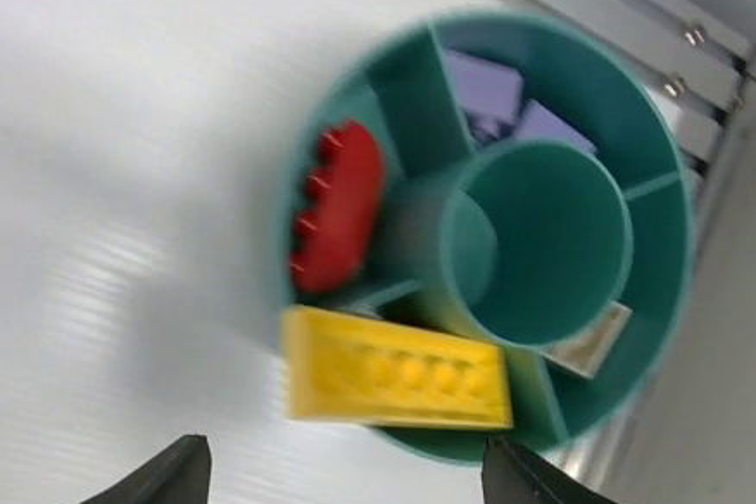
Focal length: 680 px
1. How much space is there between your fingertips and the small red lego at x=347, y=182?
roughly 11.9 cm
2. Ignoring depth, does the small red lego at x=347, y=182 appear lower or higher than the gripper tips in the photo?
higher
